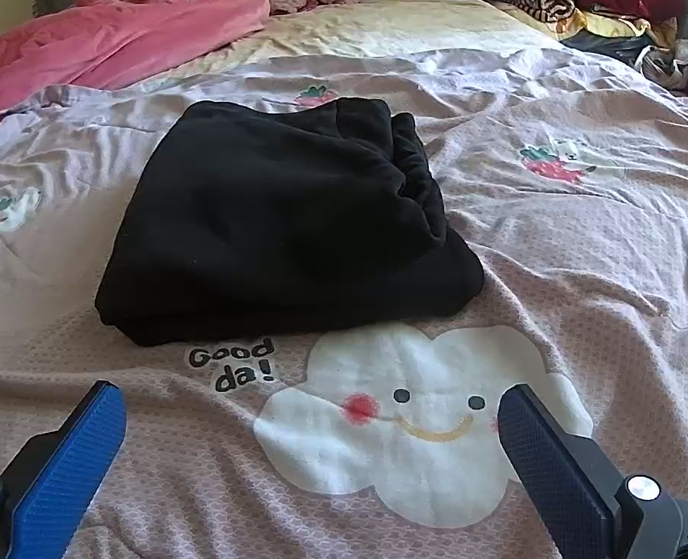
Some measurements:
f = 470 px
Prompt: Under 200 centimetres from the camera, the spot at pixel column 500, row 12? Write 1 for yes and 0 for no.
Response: 1

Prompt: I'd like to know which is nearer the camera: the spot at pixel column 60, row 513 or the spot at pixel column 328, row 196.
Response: The spot at pixel column 60, row 513.

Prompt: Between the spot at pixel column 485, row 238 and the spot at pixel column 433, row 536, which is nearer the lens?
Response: The spot at pixel column 433, row 536.

